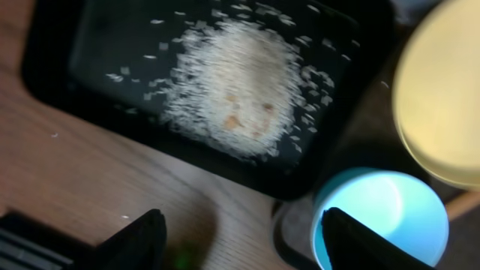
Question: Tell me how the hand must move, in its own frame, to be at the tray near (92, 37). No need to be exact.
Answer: 6 inches to the left, 2 inches up and 7 inches forward

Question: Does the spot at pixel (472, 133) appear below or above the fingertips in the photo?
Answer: above

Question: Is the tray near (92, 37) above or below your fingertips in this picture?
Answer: above

